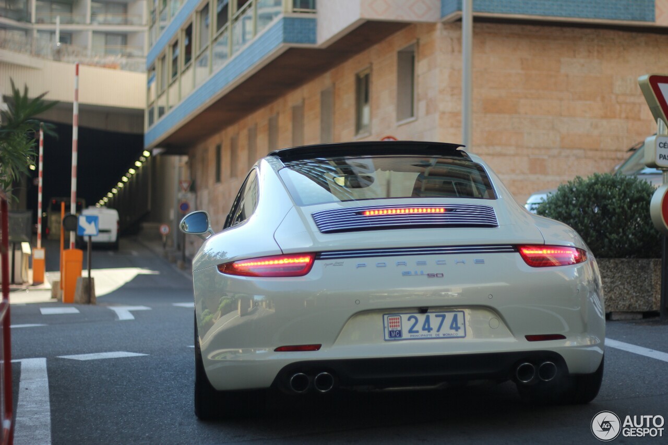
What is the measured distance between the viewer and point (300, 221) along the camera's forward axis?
14.4 feet

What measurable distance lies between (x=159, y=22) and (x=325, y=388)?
125 ft

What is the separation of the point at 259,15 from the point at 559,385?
61.6ft

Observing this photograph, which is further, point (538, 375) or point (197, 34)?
point (197, 34)

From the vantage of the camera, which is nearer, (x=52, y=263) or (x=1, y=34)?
(x=1, y=34)

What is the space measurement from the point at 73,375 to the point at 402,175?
10.2 feet

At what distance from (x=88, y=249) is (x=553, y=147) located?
9426 mm

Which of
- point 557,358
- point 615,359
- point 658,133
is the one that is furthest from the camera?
point 658,133

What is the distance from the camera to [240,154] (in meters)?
33.1

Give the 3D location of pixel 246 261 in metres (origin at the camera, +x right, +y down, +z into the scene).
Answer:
(-0.40, 0.18, 4.28)

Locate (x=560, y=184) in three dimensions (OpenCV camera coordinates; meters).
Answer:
(2.55, -0.43, 10.62)

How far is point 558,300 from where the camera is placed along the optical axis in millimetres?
4238

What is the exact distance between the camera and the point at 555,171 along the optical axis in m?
19.2

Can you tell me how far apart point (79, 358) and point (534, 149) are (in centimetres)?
1325

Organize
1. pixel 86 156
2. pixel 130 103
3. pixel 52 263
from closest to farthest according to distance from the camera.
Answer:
pixel 52 263
pixel 130 103
pixel 86 156

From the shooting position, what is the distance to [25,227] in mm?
28141

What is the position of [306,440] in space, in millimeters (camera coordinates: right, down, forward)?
(-126, 999, 4320)

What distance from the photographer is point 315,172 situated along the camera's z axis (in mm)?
4906

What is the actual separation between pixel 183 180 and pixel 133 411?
3476 cm

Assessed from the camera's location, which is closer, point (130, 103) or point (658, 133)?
point (658, 133)

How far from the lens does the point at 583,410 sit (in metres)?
4.77

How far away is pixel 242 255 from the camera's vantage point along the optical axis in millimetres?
4309

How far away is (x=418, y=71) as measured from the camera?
19.1 meters
